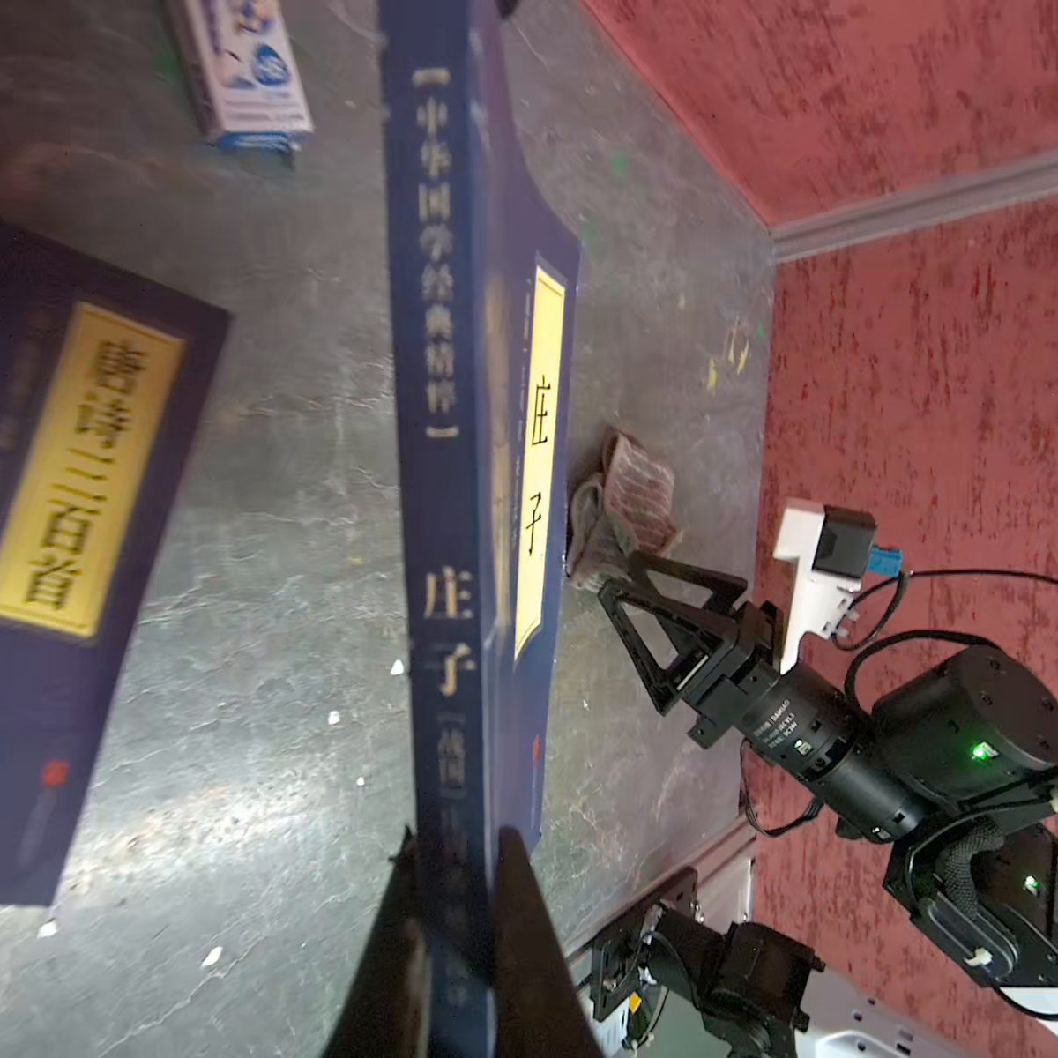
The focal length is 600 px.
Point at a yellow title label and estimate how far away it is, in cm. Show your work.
Position in the image: (68, 519)
Opposite edges: (35, 625), (131, 320)
Apparent size = √((131 − 35)² + (625 − 320)²) = 320 px
True size ≈ 9.2 cm
Depth = focal length × true size / apparent size = 600 × 9.2 / 320 = 17.2 cm
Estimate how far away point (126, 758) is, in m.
0.26
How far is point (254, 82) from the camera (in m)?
0.27
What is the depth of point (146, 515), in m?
0.19
